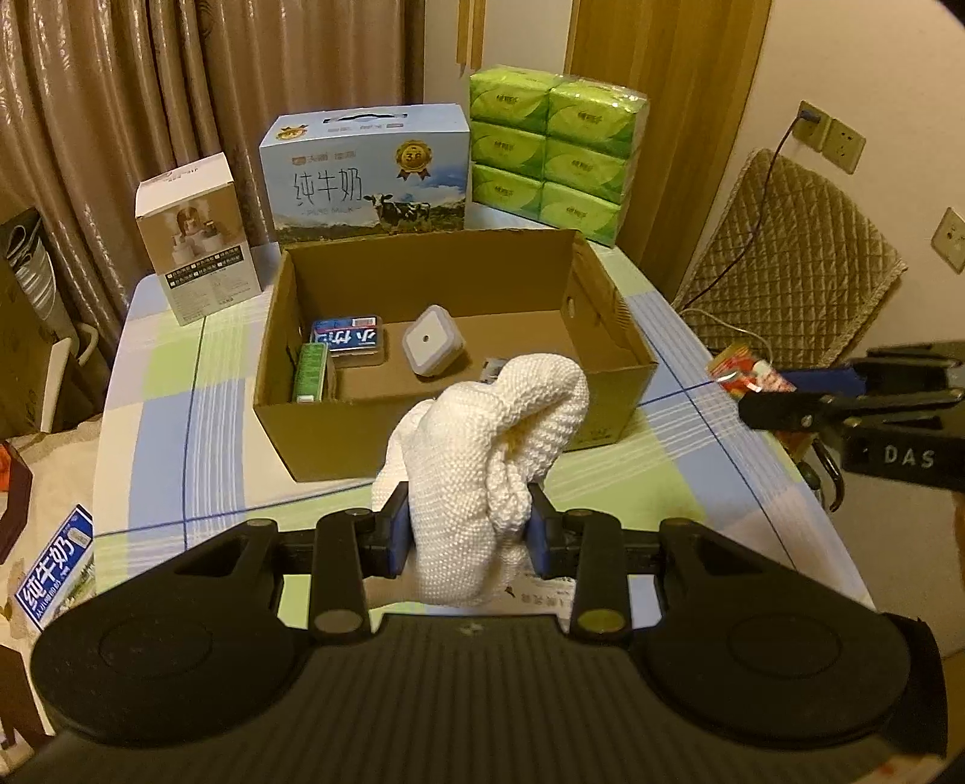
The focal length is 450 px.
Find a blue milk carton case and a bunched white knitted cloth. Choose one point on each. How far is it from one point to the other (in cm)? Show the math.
Blue milk carton case: at (368, 175), depth: about 52.5 cm
Bunched white knitted cloth: at (482, 464), depth: about 12.3 cm
Offset in the image plane: about 32.1 cm
Depth offset = 52.5 - 12.3 = 40.2 cm
Total distance = sqrt(offset in the image plane^2 + depth offset^2) = sqrt(32.1^2 + 40.2^2) = 51.4 cm
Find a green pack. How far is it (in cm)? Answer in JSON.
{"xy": [311, 373], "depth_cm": 42.5}
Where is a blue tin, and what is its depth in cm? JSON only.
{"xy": [346, 339], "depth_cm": 48.7}
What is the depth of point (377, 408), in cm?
33.2
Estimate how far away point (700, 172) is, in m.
0.860
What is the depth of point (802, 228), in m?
0.681
